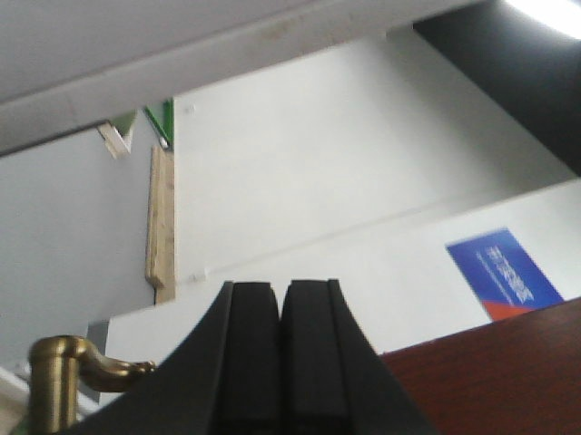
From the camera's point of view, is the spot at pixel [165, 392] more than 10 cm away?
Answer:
no
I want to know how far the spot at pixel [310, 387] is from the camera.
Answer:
Depth: 8.3 cm.
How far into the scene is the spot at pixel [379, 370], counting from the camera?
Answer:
8.8 cm from the camera.
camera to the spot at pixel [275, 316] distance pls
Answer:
About 10.8 cm from the camera.
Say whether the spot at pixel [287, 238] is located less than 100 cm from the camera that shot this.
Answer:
no
